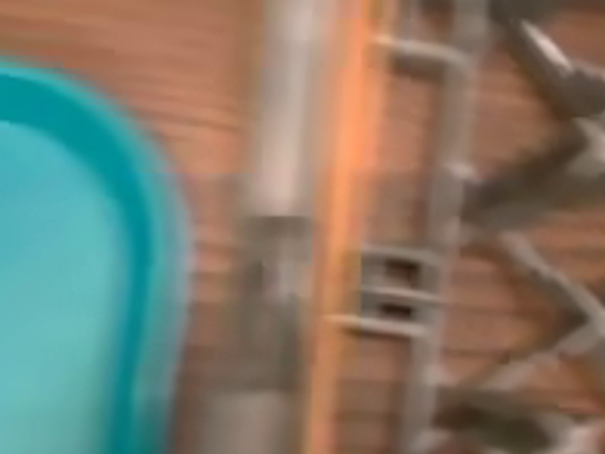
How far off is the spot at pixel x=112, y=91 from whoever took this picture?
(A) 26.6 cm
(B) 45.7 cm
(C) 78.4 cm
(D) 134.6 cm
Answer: (A)
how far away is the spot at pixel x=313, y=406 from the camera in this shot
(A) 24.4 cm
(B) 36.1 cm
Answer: (A)
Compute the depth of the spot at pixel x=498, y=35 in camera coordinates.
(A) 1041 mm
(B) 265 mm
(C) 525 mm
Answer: (B)
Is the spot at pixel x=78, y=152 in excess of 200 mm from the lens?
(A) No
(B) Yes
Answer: (B)
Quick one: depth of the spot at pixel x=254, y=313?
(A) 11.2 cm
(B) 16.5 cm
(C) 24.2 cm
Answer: (B)
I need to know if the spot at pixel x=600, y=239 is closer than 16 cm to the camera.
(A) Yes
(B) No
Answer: (B)
